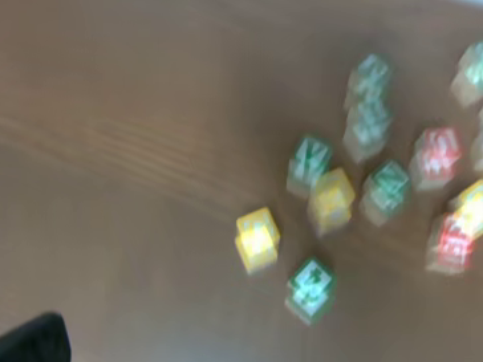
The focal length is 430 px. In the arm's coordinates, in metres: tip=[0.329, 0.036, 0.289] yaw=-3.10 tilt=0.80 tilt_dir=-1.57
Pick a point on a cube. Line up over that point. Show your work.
Cube: pixel (309, 161)
Spot straight below the gripper: (258, 339)
Error right in the picture ≈ 0.042 m
Error up in the picture ≈ 0.152 m
Picture right, in the arm's axes = (cos(yaw), sin(yaw)) = (cos(-3.10), sin(-3.10)) = (-0.999, -0.042)
Picture up, in the arm's axes = (-sin(yaw), cos(yaw)) = (0.042, -0.999)
Move = error right × picture right + error up × picture up = 0.042 × (-0.999, -0.042) + 0.152 × (0.042, -0.999) = (-0.036, -0.154) m
New position = tip + move = (0.329, 0.036) + (-0.036, -0.154) = (0.293, -0.118) m
Distance to move = √((-0.036)² + (-0.154)²) = 0.158 m
Lined up before the move (within 0.02 m)? 0.158 ≥ 0.02, so no
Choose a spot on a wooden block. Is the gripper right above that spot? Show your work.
Wooden block: pixel (437, 154)
Spot straight below the gripper: (258, 339)
Error right in the picture ≈ 0.160 m
Error up in the picture ≈ 0.161 m
Picture right, in the arm's axes = (cos(yaw), sin(yaw)) = (cos(-3.10), sin(-3.10)) = (-0.999, -0.042)
Picture up, in the arm's axes = (-sin(yaw), cos(yaw)) = (0.042, -0.999)
Move = error right × picture right + error up × picture up = 0.160 × (-0.999, -0.042) + 0.161 × (0.042, -0.999) = (-0.153, -0.168) m
New position = tip + move = (0.329, 0.036) + (-0.153, -0.168) = (0.176, -0.132) m
Distance to move = √((-0.153)² + (-0.168)²) = 0.227 m
Lined up (within 0.02 m)? 0.227 ≥ 0.02, so no
